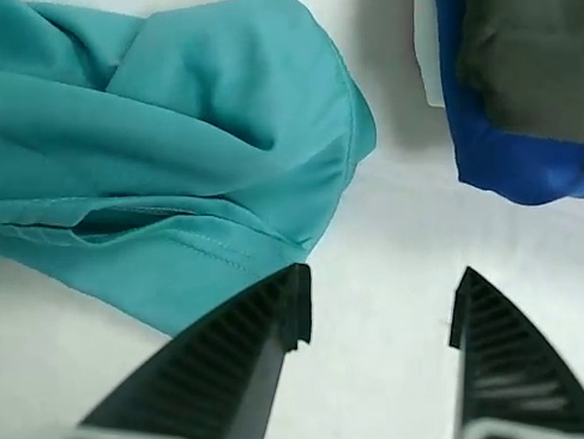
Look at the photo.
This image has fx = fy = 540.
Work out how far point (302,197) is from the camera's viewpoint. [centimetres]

21.8

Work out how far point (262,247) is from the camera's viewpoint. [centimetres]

21.7

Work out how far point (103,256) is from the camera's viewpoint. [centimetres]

21.2

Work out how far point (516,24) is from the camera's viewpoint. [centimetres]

16.0

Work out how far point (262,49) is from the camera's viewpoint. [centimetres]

19.8

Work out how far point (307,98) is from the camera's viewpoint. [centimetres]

20.2

